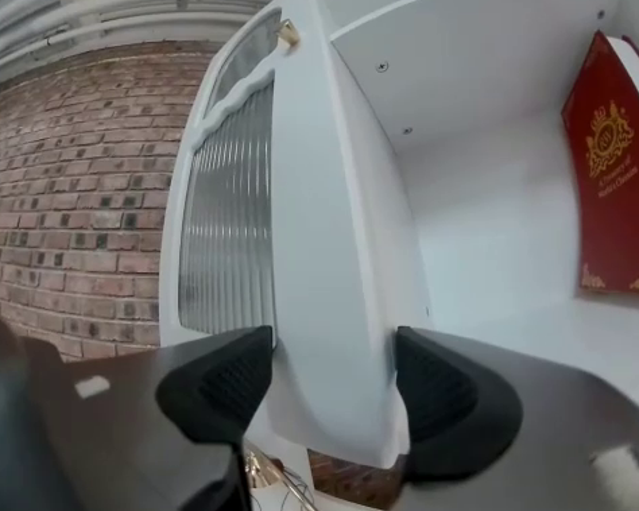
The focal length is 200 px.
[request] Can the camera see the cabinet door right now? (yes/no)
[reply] yes
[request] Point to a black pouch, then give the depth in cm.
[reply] I can't find the black pouch in this picture.
